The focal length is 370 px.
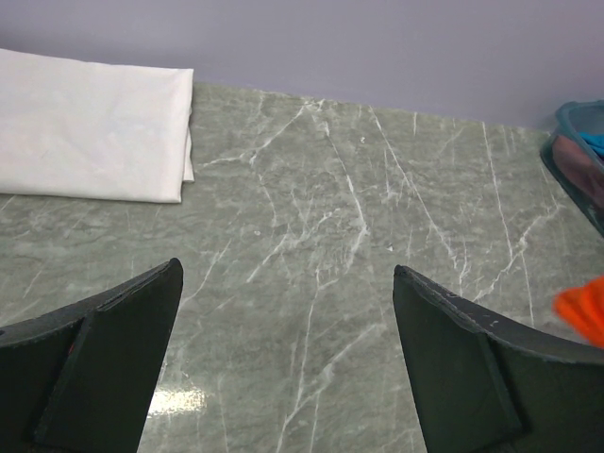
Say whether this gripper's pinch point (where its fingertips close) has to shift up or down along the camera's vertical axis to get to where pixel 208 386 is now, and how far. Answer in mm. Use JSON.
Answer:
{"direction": "down", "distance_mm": 133}

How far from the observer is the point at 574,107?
0.66 m

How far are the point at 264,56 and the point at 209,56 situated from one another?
0.08 meters

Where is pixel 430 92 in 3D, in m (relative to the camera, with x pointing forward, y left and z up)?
(0.649, -0.230, 0.240)

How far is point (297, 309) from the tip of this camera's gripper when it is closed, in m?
0.28

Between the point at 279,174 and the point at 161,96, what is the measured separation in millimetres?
192

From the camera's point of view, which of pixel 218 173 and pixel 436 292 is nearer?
pixel 436 292

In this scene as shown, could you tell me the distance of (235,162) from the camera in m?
0.51

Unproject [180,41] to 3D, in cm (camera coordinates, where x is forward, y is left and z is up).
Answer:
(52.4, 17.2, 26.7)

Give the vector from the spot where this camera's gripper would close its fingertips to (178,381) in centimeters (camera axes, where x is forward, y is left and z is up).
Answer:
(19.8, 10.9, -12.7)

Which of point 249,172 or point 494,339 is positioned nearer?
point 494,339

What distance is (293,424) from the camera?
352 mm

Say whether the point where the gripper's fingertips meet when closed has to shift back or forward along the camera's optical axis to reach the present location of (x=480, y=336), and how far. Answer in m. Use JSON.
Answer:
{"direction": "back", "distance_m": 0.070}

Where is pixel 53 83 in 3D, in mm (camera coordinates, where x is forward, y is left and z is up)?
(470, 318, 187)

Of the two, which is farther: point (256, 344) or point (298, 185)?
point (298, 185)

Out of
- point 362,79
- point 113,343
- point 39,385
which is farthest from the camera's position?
point 362,79

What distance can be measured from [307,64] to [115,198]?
35.1 centimetres

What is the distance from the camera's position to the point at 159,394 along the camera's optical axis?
1.108ft

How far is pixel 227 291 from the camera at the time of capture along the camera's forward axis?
0.41 m

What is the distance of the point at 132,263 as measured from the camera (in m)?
0.40

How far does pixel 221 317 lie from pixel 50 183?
0.24m

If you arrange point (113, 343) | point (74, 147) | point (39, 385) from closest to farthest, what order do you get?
point (39, 385) < point (113, 343) < point (74, 147)

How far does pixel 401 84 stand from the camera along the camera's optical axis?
62.7 cm

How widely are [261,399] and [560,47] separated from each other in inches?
27.53

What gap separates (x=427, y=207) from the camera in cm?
55.1

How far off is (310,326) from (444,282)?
19.9 centimetres

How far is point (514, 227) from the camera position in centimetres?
57.4
